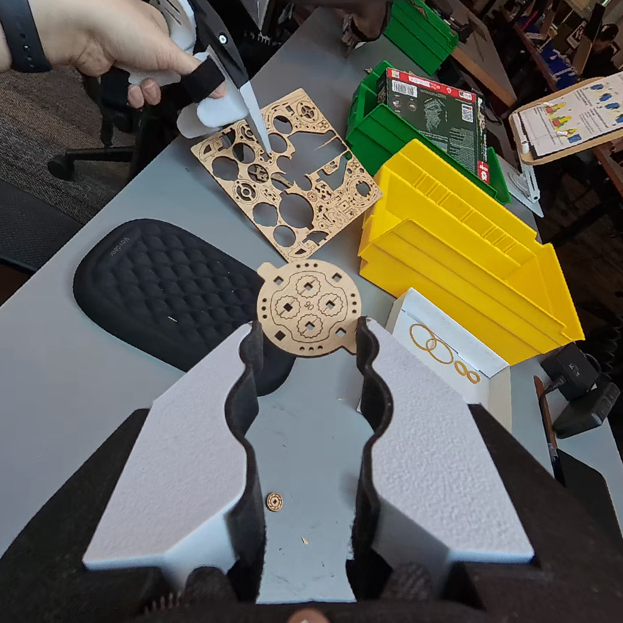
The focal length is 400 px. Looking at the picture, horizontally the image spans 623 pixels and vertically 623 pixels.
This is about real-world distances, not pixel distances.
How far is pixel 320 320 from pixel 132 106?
1.140ft

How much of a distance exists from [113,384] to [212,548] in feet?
0.811

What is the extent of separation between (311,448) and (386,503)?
0.889 feet

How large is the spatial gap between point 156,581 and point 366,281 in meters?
0.468

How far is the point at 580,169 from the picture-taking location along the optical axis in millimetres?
3237

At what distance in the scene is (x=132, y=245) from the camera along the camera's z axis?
1.099 ft

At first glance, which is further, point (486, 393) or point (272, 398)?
point (486, 393)

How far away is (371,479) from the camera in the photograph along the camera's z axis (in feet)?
0.236

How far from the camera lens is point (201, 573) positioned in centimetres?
5.5

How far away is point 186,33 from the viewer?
388 mm

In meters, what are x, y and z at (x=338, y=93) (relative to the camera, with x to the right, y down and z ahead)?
(0.054, -0.421, 0.852)

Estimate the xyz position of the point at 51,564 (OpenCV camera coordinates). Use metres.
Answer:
(-0.041, 0.040, 0.058)

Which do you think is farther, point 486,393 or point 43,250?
point 486,393

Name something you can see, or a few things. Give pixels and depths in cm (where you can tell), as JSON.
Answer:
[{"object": "yellow bins", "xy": [472, 253]}, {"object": "perforated wooden sheet", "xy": [286, 175]}, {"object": "round wooden disc", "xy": [308, 307], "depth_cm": 15.7}]

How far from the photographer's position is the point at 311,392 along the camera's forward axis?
360 millimetres

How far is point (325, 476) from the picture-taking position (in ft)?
1.033

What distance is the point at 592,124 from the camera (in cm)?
100.5
